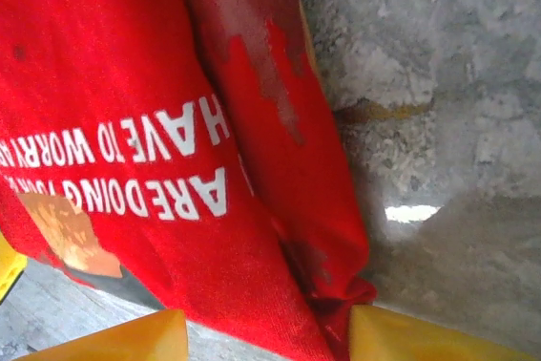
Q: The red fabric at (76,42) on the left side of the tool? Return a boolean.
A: True
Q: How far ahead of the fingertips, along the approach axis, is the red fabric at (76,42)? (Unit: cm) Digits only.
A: 1.6
